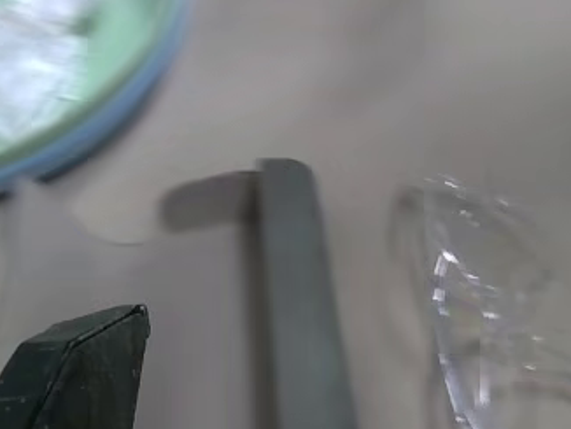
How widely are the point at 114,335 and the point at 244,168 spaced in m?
0.182

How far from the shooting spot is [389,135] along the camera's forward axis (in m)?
0.265

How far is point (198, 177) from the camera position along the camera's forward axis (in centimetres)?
26.7

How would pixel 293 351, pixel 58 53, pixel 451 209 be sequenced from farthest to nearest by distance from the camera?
1. pixel 58 53
2. pixel 451 209
3. pixel 293 351

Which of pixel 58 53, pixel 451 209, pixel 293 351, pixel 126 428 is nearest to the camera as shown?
pixel 126 428

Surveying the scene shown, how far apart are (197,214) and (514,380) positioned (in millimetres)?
125

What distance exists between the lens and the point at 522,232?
0.751ft

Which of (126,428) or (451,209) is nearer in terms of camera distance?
(126,428)

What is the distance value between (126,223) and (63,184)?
0.127 feet

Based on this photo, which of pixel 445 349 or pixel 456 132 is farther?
pixel 456 132

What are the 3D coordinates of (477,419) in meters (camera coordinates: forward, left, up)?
(0.197, -0.056, -0.060)

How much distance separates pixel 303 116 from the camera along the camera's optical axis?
0.278 meters

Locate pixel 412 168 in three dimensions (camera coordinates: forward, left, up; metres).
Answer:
(0.253, -0.047, 0.017)

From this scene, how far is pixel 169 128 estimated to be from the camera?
28.5 cm

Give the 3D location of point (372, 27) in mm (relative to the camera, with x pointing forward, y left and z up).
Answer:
(302, -38, 81)

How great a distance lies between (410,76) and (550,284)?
10.7 cm

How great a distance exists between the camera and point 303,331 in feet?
0.643

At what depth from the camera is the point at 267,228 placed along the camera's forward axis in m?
0.219

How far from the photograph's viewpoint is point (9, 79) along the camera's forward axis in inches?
12.28

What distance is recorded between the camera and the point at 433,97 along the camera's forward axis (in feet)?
0.892

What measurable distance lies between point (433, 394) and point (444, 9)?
0.174 m

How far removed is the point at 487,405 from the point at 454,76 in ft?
0.447

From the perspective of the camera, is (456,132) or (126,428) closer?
(126,428)
